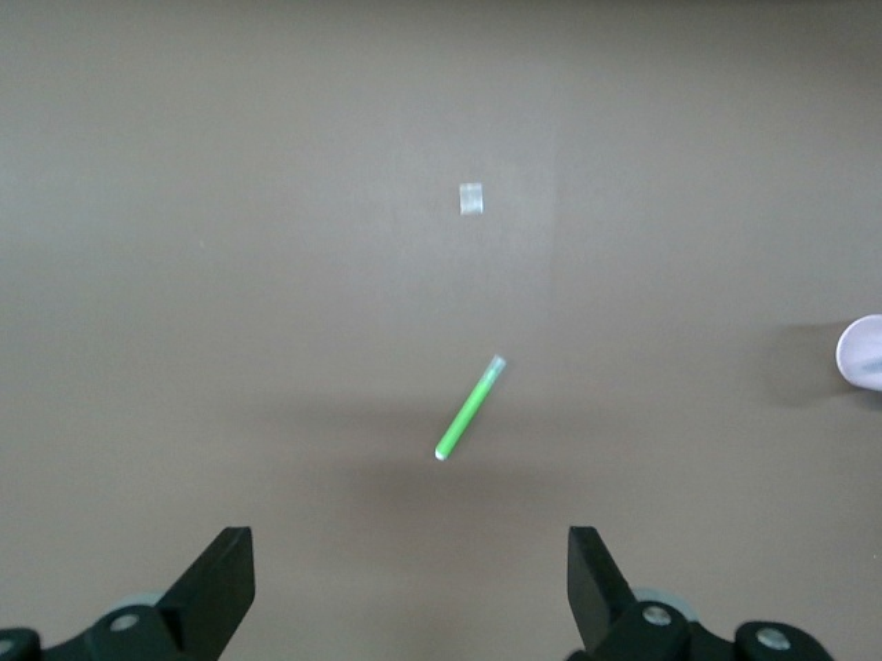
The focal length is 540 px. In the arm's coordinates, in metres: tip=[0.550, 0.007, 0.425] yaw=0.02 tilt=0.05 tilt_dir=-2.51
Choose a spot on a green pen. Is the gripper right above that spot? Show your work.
Green pen: pixel (467, 411)
Where the gripper would land: (451, 347)
Error right in the picture: about 0.018 m
Error up in the picture: about -0.071 m
Picture right, in the arm's axes = (cos(yaw), sin(yaw)) = (cos(0.02), sin(0.02)) = (1.000, 0.020)
Picture up, in the arm's axes = (-sin(yaw), cos(yaw)) = (-0.020, 1.000)
Move = error right * picture right + error up * picture up = 0.018 * (1.000, 0.020) + (-0.071) * (-0.020, 1.000) = (0.019, -0.071) m
New position = tip + move = (0.550, 0.007) + (0.019, -0.071) = (0.569, -0.064) m
Distance to move = sqrt(0.019^2 + (-0.071)^2) = 0.073 m
Lined up (within 0.02 m)? 0.073 >= 0.02, so no
